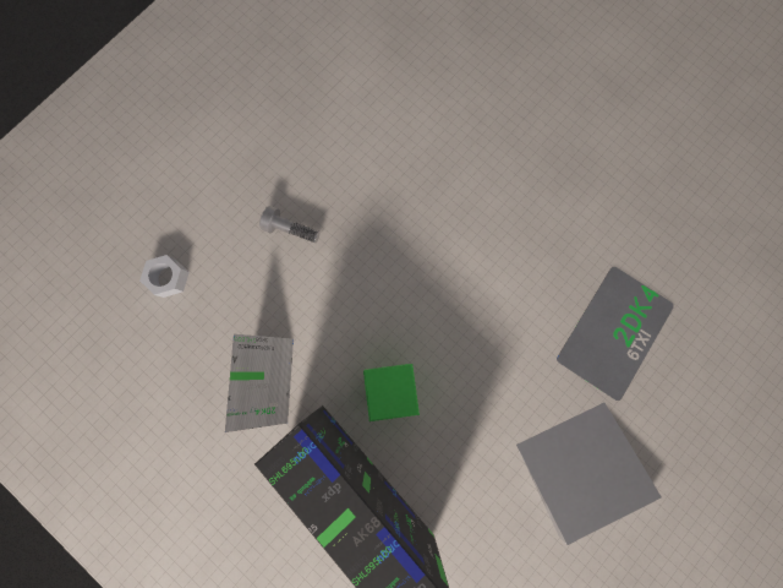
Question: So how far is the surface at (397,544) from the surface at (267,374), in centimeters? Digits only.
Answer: 13.6

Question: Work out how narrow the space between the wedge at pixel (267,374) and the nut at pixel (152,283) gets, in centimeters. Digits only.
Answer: 6.3

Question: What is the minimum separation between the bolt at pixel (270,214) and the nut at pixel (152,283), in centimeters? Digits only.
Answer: 6.2

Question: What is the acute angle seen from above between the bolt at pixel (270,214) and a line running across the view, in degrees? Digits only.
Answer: 21

